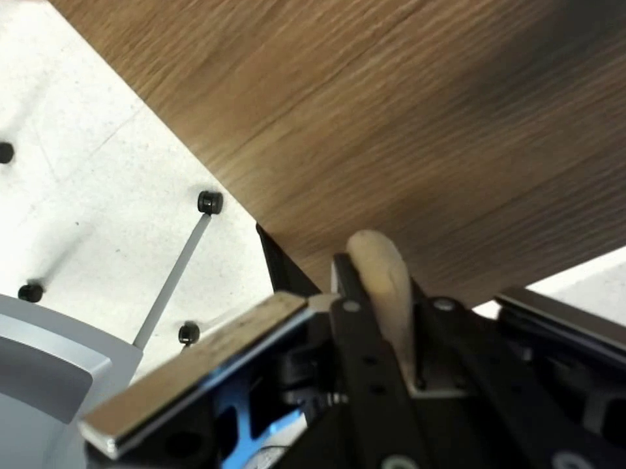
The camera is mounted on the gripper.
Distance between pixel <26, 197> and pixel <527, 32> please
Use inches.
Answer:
48.2 in.
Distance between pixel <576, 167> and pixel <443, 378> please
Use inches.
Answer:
5.7 in.
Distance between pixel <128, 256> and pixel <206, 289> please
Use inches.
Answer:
8.4 in.
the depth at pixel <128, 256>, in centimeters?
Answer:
119.3 cm.
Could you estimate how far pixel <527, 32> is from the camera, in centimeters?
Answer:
18.3 cm.
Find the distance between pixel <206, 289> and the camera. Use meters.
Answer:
1.225 m.
